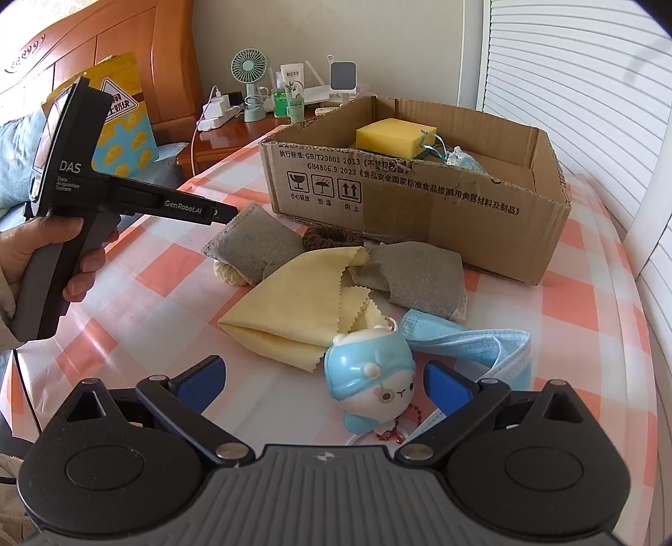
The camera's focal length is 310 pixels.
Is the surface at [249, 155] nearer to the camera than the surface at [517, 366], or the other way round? The surface at [517, 366].
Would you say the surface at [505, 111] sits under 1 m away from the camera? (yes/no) Yes.
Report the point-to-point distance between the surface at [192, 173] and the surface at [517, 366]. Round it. 0.72 m.
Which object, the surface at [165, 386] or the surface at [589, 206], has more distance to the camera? The surface at [589, 206].
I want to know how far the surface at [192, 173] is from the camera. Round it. 0.64 m.
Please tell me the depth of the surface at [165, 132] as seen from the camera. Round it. 0.74 m.
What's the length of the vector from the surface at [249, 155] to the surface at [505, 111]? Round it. 0.66 m.
